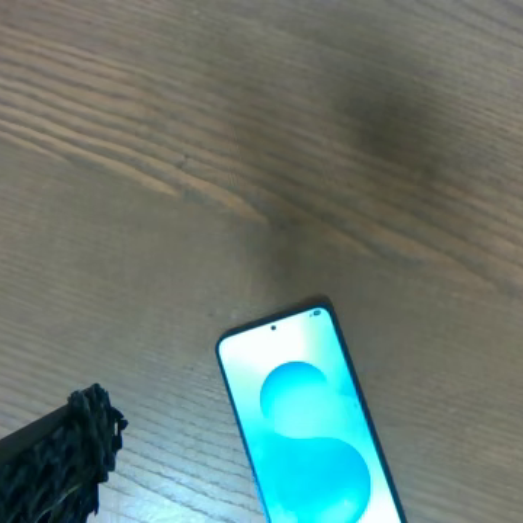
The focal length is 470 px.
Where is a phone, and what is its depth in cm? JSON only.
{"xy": [318, 467], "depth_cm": 27.8}
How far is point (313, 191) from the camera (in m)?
0.321
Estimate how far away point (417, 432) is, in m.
0.296
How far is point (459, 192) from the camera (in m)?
0.332
